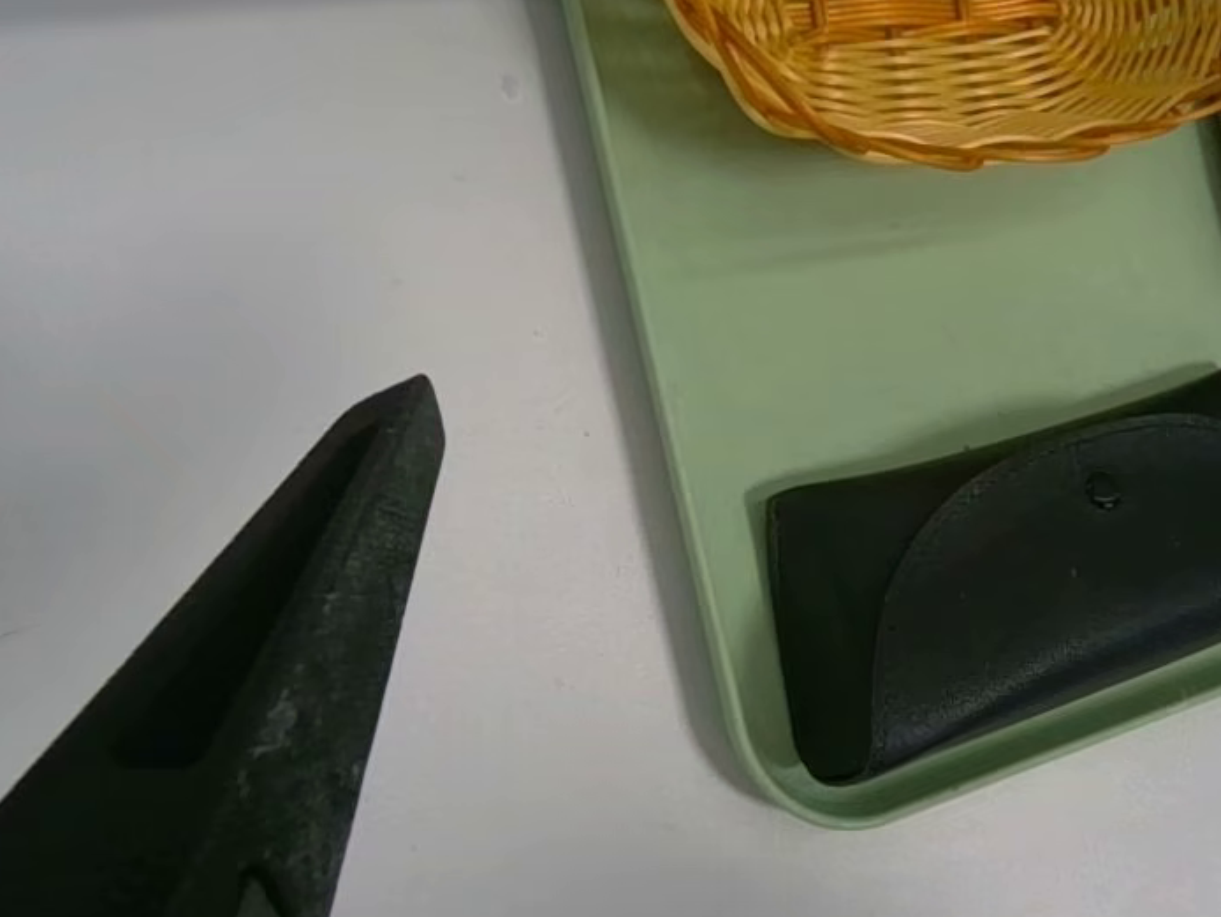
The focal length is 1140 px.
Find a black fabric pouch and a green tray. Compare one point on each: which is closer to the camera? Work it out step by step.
Black fabric pouch: pixel (1003, 576), depth ≈ 27.6 cm
Green tray: pixel (892, 312), depth ≈ 31.2 cm
Depths: 27.6 < 31.2
Closer: black fabric pouch
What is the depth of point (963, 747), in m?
0.30
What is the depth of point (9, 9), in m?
0.25
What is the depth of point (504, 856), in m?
0.26
